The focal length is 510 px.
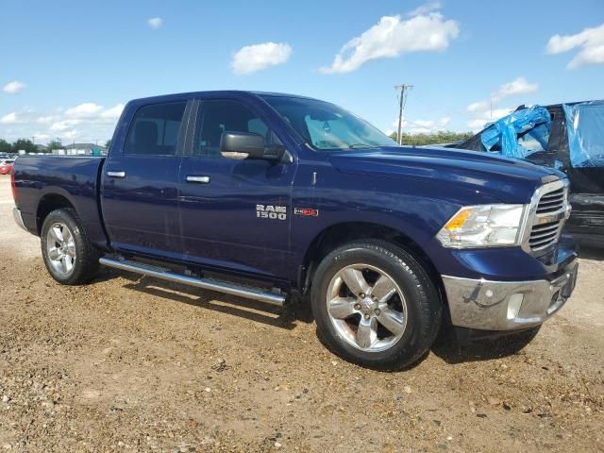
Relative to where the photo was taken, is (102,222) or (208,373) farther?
(102,222)

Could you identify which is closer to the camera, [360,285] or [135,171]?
[360,285]

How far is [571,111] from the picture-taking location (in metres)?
6.42

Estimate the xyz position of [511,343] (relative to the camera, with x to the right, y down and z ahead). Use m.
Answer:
(1.61, 0.90, 3.89)

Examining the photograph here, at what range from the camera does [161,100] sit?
4.78 meters

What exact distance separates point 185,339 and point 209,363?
1.79 ft

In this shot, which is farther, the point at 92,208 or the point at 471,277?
the point at 92,208

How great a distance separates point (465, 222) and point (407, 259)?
454 mm

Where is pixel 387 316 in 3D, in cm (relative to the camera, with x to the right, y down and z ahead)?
(57, 60, 336)

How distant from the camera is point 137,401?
3031mm

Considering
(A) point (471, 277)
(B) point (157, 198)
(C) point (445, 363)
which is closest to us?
(A) point (471, 277)

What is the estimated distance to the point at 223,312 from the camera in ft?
15.3

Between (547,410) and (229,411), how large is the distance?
1.86 m

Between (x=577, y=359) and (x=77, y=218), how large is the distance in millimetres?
4775

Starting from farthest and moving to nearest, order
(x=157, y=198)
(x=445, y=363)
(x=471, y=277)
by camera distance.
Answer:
(x=157, y=198) > (x=445, y=363) > (x=471, y=277)

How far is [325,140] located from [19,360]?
9.01 ft

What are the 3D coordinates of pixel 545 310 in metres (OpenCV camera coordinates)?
(1.52, 0.53, 3.16)

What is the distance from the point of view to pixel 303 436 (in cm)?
269

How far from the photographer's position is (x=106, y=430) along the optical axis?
2.70m

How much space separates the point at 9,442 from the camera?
2584mm

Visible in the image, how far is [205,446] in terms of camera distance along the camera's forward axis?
2578 mm

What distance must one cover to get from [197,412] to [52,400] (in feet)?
2.95

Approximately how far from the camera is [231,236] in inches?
157
